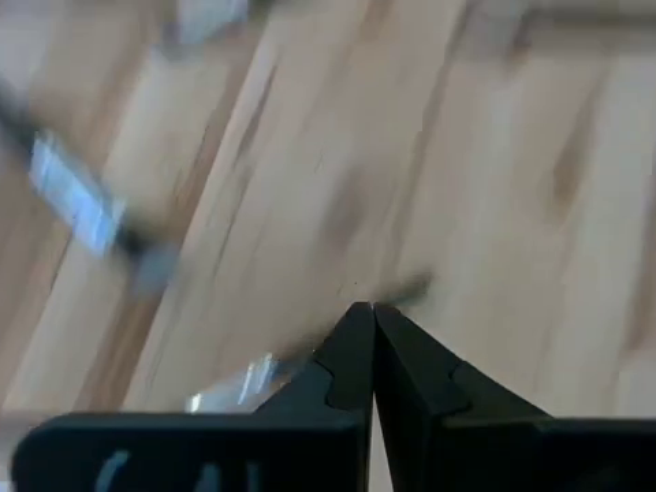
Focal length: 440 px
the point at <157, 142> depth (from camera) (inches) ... 8.1
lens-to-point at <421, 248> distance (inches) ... 8.5
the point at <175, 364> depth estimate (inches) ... 7.5
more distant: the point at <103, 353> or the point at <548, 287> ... point at <548, 287>
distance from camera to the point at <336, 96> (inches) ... 8.7
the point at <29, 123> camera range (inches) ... 7.8
